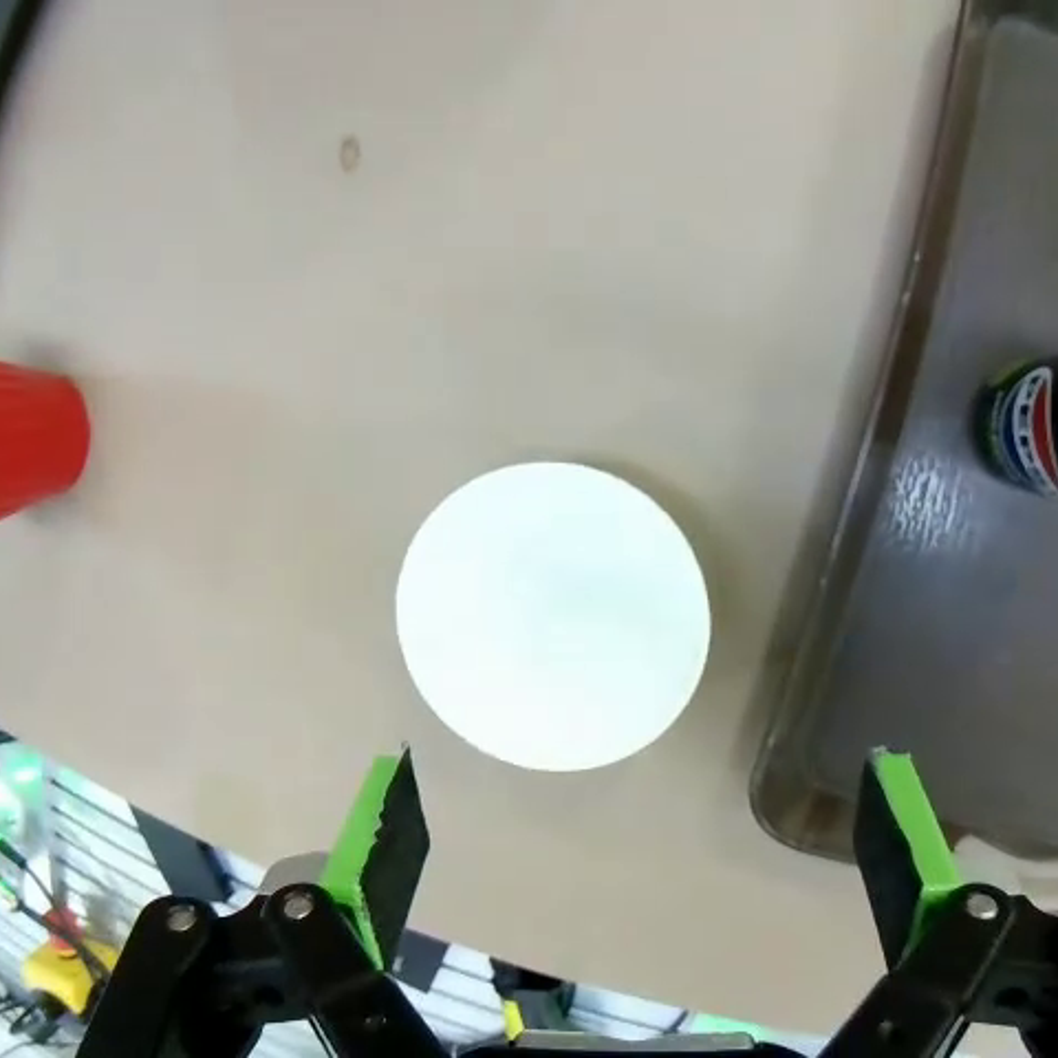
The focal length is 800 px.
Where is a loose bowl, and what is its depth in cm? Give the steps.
Position in the image: (556, 620)
Edge pixels: (395, 617), (710, 617)
Size in the image = 710 - 395 = 315 px
Actual size ≈ 11.2 cm
Depth = focal length × actual size / size in the image = 800 × 11.2 / 315 = 28.4 cm
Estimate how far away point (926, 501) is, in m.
0.299
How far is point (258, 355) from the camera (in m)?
0.323
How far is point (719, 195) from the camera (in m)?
0.290
